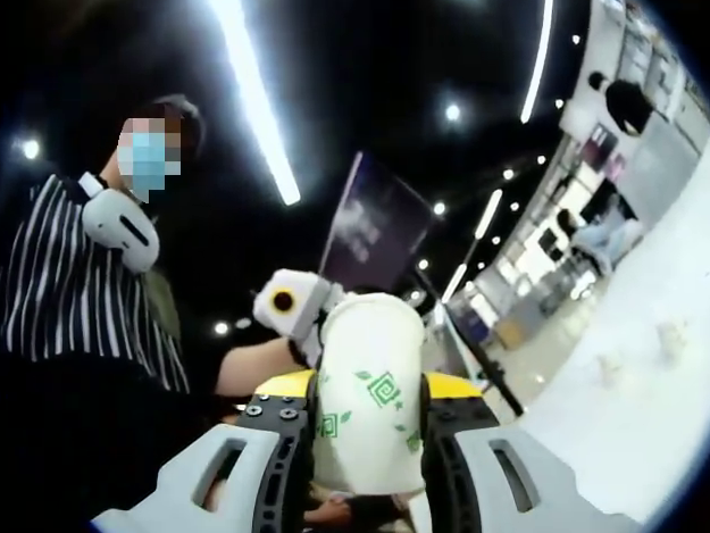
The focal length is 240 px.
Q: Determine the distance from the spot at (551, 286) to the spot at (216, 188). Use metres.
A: 5.46 m
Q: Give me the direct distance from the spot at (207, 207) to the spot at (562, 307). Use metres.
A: 5.82 m
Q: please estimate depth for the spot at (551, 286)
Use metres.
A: 3.54 m
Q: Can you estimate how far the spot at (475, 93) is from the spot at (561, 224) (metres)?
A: 1.85 m
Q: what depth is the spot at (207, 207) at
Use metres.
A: 1.93 m
